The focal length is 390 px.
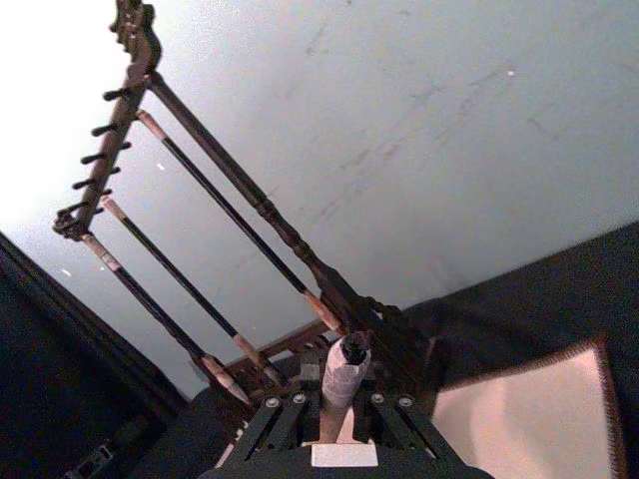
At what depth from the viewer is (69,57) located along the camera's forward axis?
0.53 metres

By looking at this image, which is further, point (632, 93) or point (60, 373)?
point (60, 373)

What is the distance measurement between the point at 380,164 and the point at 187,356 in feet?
2.42

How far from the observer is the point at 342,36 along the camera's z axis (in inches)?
13.48

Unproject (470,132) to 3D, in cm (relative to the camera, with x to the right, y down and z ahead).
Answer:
(13.3, -9.3, 33.8)

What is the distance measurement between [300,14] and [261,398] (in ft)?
1.30

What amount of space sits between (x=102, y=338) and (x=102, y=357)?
0.05 meters

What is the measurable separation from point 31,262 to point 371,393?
1.19 metres

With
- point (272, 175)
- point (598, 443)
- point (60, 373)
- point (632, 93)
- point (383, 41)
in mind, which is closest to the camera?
point (598, 443)

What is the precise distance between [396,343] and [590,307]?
13.7 centimetres

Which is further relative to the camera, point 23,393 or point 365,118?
point 23,393

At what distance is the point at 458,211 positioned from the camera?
0.39m

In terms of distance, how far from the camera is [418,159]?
37.4cm

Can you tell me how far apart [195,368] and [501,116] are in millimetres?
869

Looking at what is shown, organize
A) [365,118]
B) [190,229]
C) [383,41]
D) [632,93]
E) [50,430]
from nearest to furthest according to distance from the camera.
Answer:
1. [632,93]
2. [383,41]
3. [365,118]
4. [190,229]
5. [50,430]

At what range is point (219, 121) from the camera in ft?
1.52

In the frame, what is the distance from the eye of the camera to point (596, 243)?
1.058 ft

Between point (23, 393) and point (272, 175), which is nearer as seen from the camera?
point (272, 175)

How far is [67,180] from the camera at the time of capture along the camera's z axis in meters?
0.72

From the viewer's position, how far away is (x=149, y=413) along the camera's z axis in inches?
40.77

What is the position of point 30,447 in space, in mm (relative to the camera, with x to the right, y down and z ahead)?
(-641, 465, 873)

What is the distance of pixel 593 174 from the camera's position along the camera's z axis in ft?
1.02

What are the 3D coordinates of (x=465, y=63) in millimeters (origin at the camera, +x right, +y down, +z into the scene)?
(118, -140, 310)
